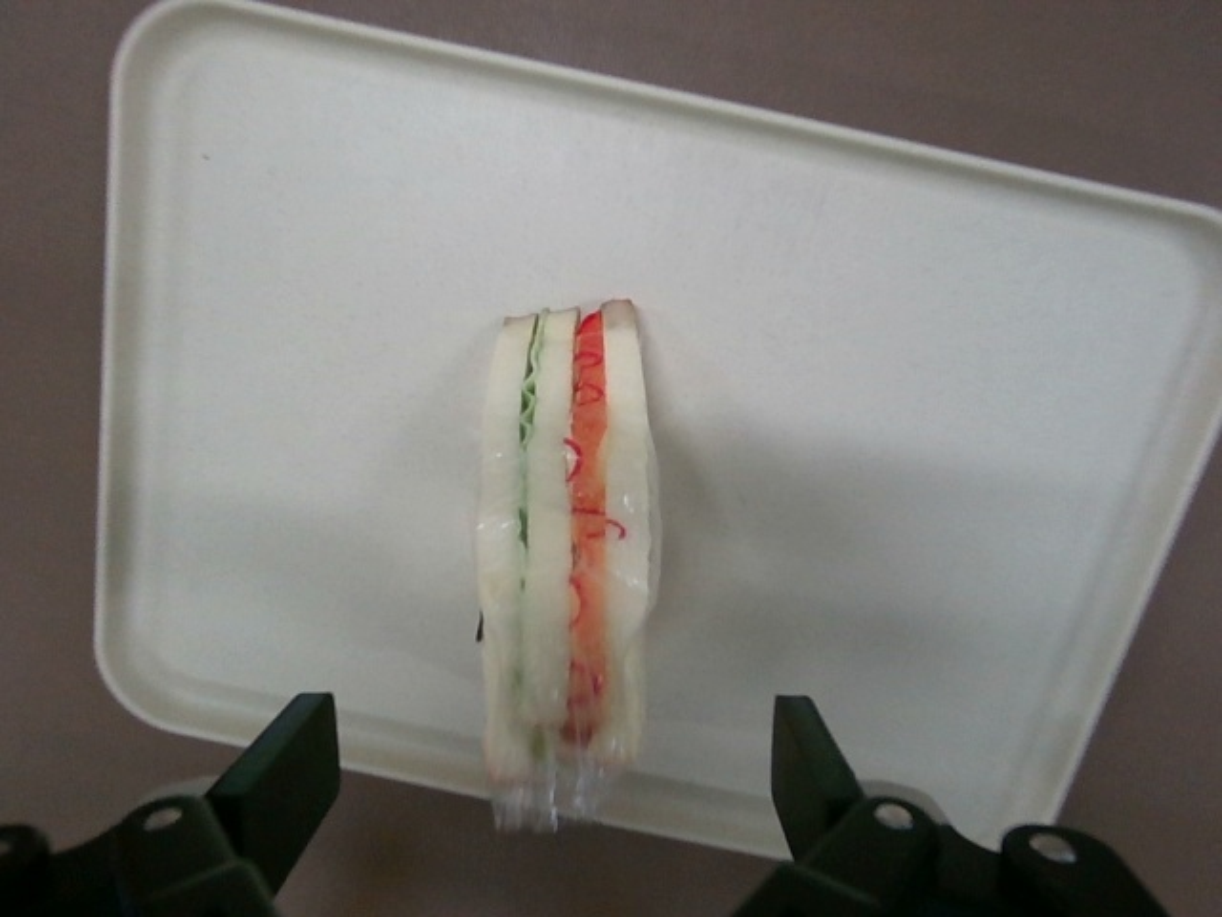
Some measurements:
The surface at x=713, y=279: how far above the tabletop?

It's 0mm up.

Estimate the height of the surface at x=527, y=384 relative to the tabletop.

Its height is 37mm.

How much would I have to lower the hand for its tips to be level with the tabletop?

The tips are 116mm up.

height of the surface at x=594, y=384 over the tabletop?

Its height is 33mm.

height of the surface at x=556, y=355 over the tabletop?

Its height is 26mm.

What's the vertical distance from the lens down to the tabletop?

The camera is at 262mm.

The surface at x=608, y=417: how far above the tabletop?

Its height is 41mm.

